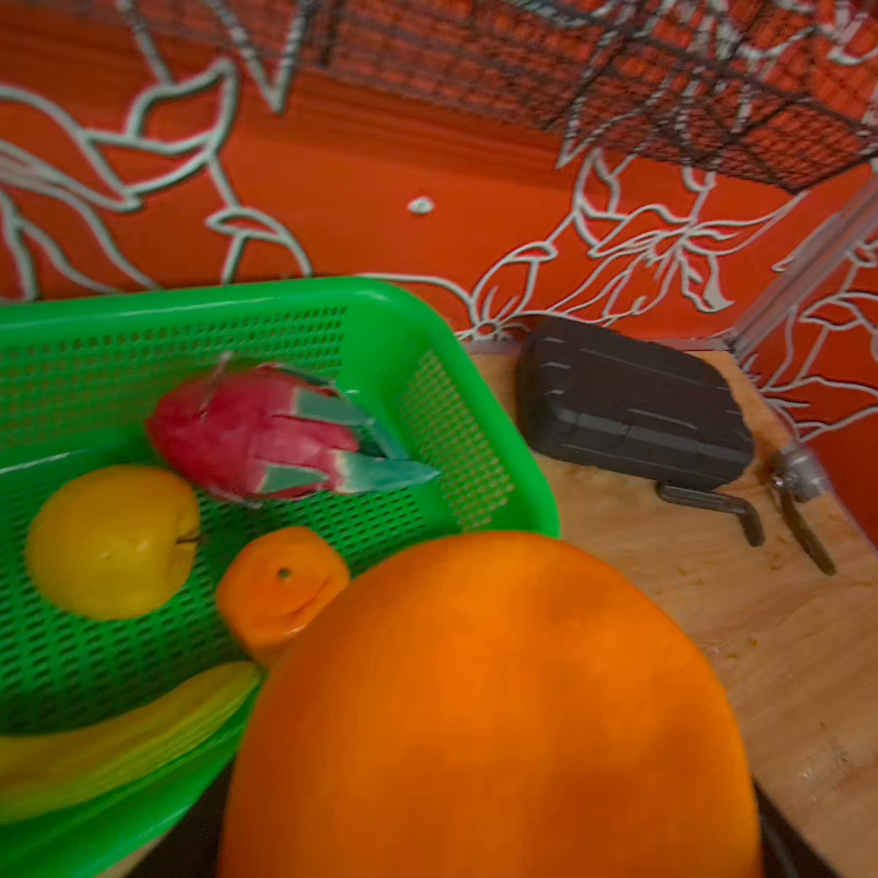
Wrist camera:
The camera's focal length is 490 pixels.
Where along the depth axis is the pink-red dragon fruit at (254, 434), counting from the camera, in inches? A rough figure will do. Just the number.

12

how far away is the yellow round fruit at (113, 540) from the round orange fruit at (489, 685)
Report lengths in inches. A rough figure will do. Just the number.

10

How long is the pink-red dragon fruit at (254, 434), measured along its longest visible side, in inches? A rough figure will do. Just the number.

7

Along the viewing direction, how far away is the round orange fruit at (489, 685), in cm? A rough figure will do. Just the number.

7

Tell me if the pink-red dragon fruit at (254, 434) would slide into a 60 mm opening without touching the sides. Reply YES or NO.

NO

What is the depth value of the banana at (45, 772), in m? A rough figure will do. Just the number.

0.22

